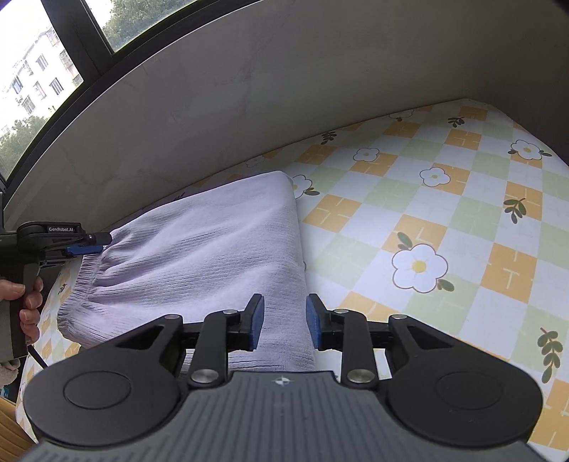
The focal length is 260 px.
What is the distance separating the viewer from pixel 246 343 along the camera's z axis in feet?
0.296

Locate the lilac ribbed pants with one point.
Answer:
(199, 248)

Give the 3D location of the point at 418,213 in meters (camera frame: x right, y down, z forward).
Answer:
(0.147, -0.024, 0.258)

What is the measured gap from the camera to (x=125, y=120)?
0.404m

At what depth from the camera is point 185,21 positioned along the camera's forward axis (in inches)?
14.47

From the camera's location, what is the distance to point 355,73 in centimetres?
36.9

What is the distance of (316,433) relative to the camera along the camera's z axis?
0.039m

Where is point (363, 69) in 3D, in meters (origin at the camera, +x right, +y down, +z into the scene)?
(0.137, -0.273, 0.362)

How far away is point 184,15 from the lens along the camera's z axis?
14.47 inches

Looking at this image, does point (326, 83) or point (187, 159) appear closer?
point (326, 83)

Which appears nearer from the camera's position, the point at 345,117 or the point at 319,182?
the point at 319,182

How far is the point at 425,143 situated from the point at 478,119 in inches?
5.20

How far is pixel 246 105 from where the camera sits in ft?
1.345

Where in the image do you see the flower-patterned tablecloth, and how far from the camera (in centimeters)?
[444, 213], 24.3 centimeters

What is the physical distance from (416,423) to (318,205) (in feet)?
0.982

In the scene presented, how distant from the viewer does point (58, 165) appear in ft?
1.467

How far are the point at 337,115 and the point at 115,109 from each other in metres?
0.409

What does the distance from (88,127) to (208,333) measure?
1.779 ft

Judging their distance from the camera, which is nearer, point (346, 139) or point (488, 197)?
point (488, 197)

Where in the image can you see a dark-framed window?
(53,71)
